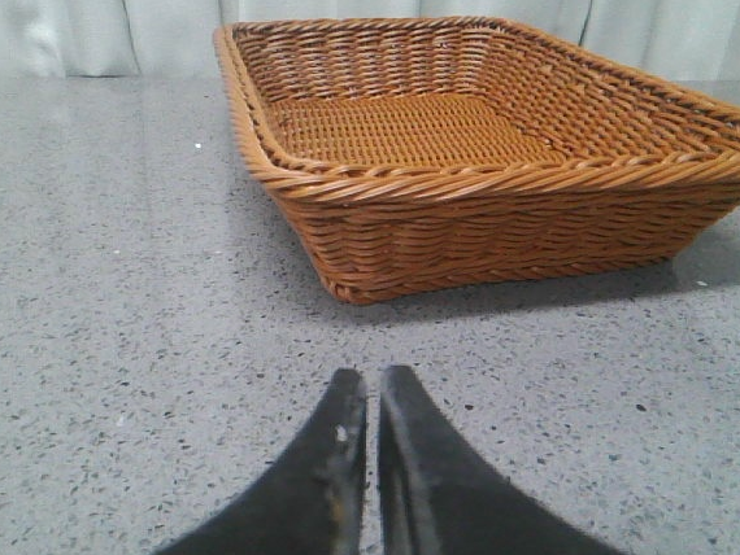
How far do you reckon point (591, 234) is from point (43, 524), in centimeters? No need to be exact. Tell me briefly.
Between point (591, 234) and point (43, 524), the distance is 22 centimeters.
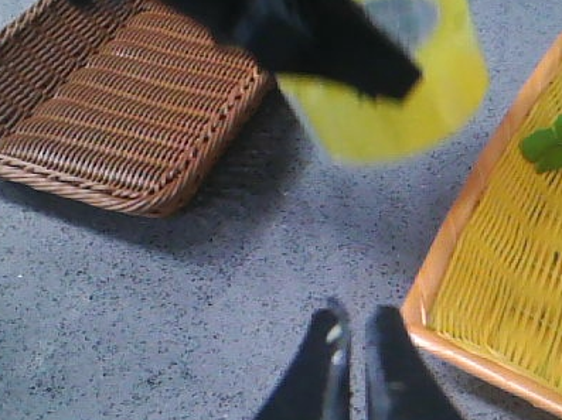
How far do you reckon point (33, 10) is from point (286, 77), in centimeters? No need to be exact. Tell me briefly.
Between point (33, 10) and point (286, 77), the distance is 38 centimeters.
